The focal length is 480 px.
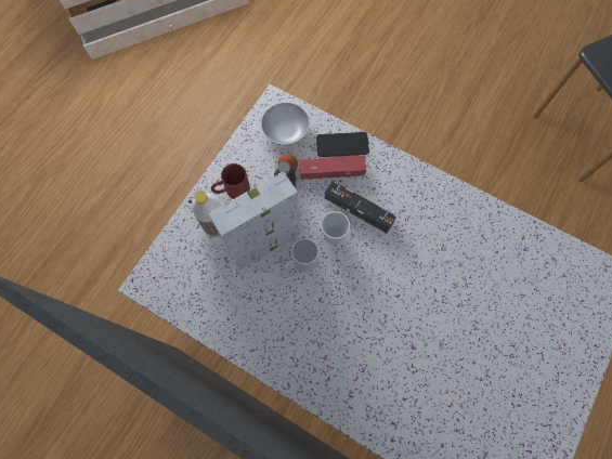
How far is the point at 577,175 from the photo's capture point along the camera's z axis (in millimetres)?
2244

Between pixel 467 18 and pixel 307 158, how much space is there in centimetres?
174.5

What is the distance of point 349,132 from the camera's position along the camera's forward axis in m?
1.387

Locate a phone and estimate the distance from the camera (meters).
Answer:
[342,144], 1.373 meters

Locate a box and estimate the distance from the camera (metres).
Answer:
(360, 207), 1.270 metres

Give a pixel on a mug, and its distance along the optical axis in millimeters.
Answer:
(233, 178), 1336 millimeters

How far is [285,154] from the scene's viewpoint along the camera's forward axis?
4.325 feet

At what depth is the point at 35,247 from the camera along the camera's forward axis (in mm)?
2142

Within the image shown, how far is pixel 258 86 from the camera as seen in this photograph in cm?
242.9

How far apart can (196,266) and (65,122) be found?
1.556 meters

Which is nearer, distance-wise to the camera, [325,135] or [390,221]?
[390,221]

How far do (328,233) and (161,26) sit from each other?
1.797 m

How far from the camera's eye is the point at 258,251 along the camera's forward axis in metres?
1.211

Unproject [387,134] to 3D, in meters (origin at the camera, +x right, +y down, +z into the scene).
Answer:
(0.397, -0.462, 2.327)

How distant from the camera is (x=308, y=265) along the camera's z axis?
1.195m

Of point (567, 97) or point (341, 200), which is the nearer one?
point (341, 200)

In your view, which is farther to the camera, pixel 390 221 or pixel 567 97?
pixel 567 97

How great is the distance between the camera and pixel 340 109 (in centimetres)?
237.7

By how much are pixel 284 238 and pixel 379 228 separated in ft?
0.856

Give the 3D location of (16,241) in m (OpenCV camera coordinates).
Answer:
(-1.306, 0.057, 2.151)
